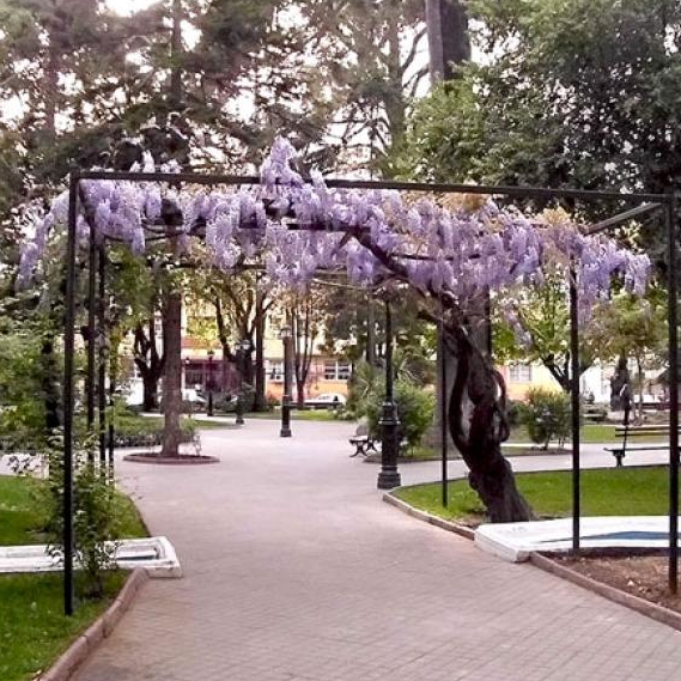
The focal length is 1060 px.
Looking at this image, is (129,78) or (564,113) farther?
(129,78)

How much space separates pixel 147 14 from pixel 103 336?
12391mm

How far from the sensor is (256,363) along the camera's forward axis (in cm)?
5509

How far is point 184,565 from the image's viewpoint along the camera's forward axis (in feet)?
33.3

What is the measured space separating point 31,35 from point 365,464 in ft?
35.6

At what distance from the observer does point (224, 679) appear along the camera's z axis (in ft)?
20.9

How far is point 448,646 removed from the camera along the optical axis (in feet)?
23.5

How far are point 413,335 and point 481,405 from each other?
2720 centimetres

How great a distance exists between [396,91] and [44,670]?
22407 mm

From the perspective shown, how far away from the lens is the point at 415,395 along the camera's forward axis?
74.3 feet

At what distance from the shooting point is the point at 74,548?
809 cm

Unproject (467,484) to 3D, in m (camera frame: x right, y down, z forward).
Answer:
(2.02, 2.29, 16.80)

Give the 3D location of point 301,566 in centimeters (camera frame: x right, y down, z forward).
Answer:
(-38, 217, 1013)

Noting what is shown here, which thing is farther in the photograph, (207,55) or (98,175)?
(207,55)

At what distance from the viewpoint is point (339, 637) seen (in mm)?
7400

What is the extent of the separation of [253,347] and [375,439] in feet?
103

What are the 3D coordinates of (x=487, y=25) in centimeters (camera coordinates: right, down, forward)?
(248, -531, 1779)

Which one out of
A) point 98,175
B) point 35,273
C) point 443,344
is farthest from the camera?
point 443,344

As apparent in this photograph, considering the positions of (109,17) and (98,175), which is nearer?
(98,175)

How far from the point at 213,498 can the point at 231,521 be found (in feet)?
8.73

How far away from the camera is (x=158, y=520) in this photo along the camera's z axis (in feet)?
44.3

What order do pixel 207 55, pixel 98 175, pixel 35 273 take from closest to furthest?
pixel 98 175
pixel 35 273
pixel 207 55

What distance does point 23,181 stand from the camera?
1752cm
